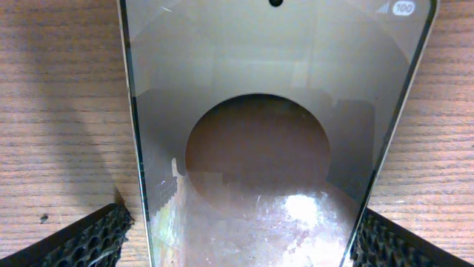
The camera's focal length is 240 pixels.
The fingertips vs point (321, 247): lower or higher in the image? higher
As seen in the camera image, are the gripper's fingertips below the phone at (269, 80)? yes
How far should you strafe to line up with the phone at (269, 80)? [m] right 0.011
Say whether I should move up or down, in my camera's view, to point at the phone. up
